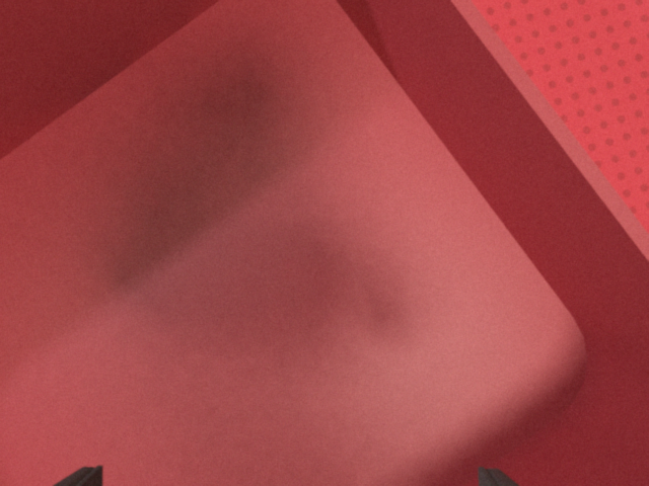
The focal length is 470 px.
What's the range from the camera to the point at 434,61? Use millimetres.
171 mm
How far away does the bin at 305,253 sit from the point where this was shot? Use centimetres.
21.6 cm
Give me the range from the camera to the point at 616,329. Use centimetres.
18.2 cm
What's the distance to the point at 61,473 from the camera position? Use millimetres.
216 mm
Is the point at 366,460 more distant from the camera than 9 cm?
yes
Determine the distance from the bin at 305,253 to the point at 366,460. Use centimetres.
9.7 cm
